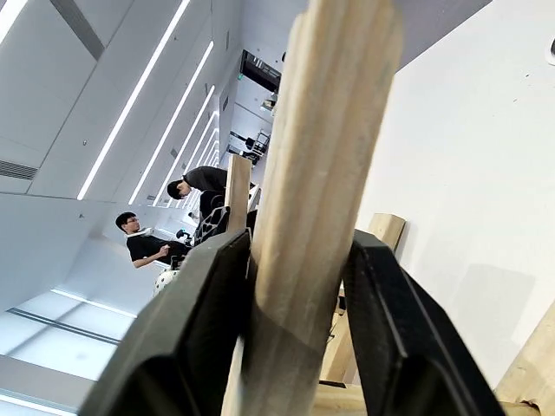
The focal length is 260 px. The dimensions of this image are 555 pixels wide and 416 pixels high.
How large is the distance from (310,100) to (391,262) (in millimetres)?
47

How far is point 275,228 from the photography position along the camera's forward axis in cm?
7.0

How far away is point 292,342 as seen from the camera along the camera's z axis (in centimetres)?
7.7

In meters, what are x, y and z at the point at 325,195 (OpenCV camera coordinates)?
(0.010, -0.007, 0.070)

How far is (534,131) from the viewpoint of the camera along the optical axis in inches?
7.49

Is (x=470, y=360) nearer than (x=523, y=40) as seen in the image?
Yes

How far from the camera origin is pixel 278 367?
0.077 meters

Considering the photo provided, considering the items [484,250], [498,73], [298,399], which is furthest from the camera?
[498,73]

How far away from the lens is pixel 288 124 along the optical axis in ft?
0.228

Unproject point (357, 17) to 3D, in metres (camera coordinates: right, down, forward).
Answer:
(0.018, -0.051, 0.067)

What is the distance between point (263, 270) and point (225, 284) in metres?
0.011

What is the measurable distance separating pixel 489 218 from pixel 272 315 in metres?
0.198

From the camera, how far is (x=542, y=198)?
6.62 inches

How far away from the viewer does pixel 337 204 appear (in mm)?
71

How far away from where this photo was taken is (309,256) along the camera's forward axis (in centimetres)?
7.2

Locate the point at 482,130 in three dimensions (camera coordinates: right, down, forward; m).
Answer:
(0.172, -0.080, 0.234)

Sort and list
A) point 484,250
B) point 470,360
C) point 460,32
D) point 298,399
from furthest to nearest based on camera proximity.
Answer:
point 460,32 → point 484,250 → point 298,399 → point 470,360

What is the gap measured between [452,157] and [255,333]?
0.854ft

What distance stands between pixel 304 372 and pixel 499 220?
188mm

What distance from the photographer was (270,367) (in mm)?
77

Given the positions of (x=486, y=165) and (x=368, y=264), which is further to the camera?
(x=486, y=165)

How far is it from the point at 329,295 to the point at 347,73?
0.198 ft

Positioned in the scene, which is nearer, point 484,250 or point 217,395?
point 217,395
